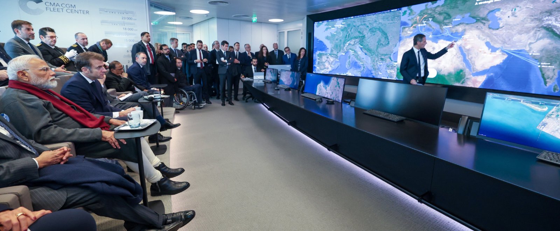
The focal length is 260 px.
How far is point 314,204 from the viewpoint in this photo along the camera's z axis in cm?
214

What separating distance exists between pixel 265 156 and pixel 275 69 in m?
3.04

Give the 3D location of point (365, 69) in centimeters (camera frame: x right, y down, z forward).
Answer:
(217, -117, 659)

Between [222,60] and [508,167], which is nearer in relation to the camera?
[508,167]

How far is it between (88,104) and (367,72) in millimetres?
5817

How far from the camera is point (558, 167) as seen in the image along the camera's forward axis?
138 centimetres

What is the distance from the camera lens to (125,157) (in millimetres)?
2051

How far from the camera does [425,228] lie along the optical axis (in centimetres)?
184

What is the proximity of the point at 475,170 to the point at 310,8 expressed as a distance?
7051 millimetres

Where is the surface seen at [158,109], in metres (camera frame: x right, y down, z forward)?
(-2.35, -0.11, 5.05)

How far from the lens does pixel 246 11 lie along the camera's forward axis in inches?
318

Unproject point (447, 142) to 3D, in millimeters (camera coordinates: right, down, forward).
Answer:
(1167, 191, 1811)

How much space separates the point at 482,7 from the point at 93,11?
7.60 m

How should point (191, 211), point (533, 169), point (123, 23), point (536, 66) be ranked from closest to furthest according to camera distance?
point (533, 169)
point (191, 211)
point (536, 66)
point (123, 23)

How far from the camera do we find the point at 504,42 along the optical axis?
3.98m

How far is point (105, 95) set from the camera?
3260 millimetres

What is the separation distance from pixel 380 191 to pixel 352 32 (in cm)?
535

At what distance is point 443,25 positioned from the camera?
475 centimetres

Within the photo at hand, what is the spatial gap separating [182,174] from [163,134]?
160 centimetres

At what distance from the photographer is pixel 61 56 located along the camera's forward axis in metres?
4.09

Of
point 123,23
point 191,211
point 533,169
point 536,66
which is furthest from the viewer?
point 123,23

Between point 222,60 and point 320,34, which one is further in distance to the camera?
point 320,34

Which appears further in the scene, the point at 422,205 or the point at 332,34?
the point at 332,34
